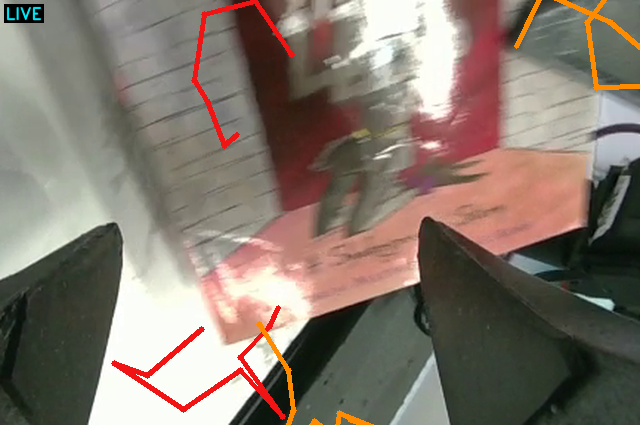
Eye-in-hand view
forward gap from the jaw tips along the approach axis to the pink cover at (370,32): 4 centimetres
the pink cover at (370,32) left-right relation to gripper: right
